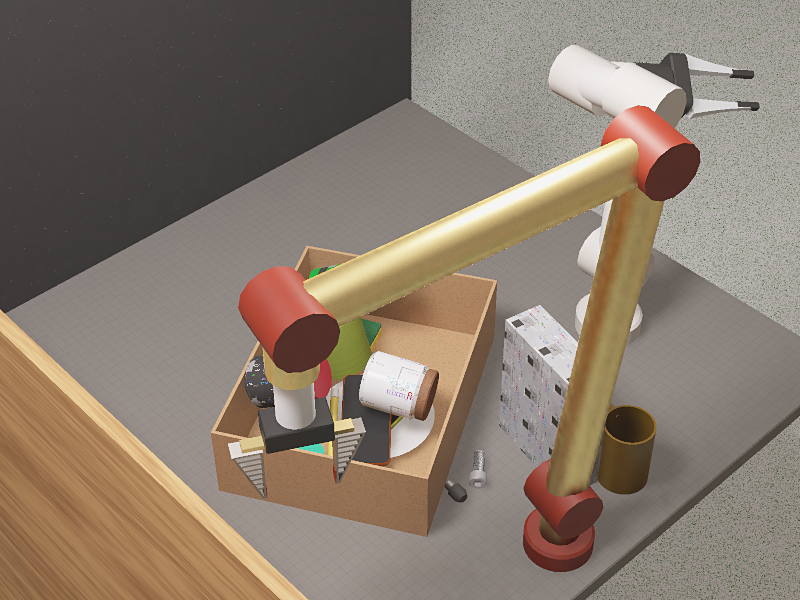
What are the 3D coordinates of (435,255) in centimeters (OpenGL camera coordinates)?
(3.5, 4.4, -137.3)

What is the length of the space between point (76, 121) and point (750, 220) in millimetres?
2161

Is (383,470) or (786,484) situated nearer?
(383,470)

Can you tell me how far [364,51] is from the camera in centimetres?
250.4

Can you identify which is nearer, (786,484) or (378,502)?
(378,502)

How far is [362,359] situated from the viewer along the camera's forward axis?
2053 millimetres

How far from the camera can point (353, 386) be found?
2.025 m

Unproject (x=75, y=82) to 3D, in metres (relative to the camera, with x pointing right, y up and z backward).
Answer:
(-0.483, 0.324, -2.086)

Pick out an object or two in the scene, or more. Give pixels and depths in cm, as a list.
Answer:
- mug [626, 458]: 189.1 cm
- jar [398, 386]: 193.9 cm

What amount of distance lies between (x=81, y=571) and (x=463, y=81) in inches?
102.42

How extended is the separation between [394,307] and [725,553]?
1.148 metres

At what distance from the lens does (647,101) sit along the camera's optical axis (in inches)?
73.71

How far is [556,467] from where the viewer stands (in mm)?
1754

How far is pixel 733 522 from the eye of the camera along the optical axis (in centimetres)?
299.8

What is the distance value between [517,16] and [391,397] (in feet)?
9.200

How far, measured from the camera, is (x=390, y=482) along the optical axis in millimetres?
1834

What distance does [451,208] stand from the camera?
2409mm

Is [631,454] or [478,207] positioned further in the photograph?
[631,454]
